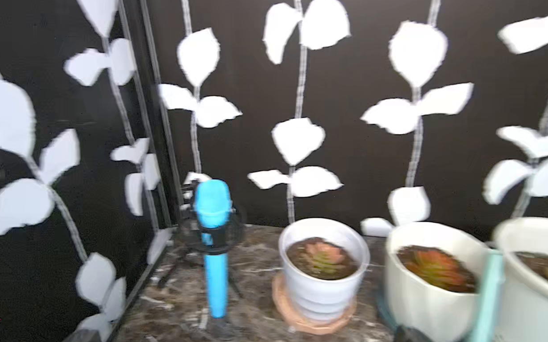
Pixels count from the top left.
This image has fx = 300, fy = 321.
<question>How far is the spot at pixel (53, 34) from me, looking through this camera? Give it in m.</question>
<answer>0.39 m.</answer>
<question>What's the range from the camera to the spot at pixel (488, 290)? Give it in m.</question>
<answer>0.35 m.</answer>
<question>Quick one: depth of the spot at pixel (196, 88)? Give it in m.</question>
<answer>0.60 m.</answer>
